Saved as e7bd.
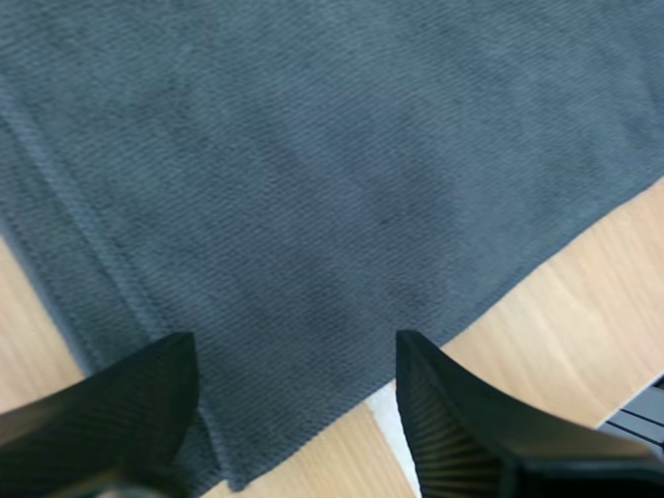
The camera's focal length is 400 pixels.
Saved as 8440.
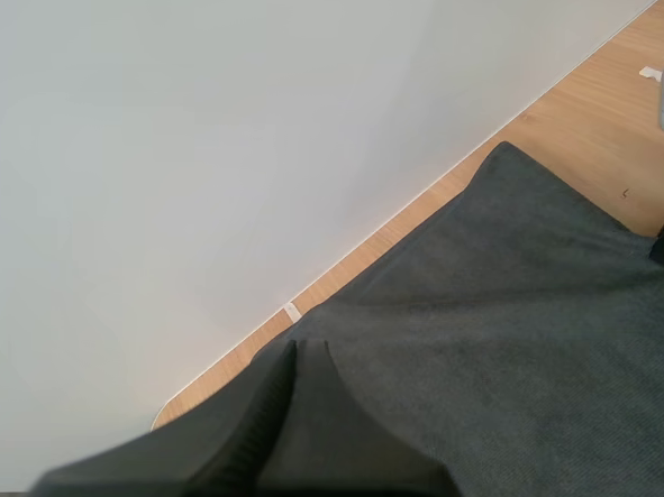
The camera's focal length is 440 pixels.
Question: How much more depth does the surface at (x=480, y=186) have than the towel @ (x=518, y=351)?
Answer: Looks like 9.2 cm.

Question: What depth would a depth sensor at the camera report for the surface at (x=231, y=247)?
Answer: Around 39.6 cm.

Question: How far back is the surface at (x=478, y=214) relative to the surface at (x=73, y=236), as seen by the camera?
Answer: Looks like 12.6 cm.

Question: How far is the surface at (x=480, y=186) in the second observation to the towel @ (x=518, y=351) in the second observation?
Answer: Close to 17.8 cm.

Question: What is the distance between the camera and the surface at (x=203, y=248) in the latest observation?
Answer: Its depth is about 38.1 cm.

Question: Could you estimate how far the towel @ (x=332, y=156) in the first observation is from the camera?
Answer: 14.1 cm or so.

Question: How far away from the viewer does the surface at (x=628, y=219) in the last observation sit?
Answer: About 37.6 cm from the camera.

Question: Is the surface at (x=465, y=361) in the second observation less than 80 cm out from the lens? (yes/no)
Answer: Yes

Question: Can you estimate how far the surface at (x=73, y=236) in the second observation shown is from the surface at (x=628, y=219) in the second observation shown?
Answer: I get 45.1 cm.

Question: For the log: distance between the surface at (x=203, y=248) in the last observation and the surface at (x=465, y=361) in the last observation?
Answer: About 24.8 cm, straight-line.

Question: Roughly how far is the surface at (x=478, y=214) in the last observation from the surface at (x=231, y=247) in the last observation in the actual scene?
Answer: Roughly 24.7 cm in a straight line.

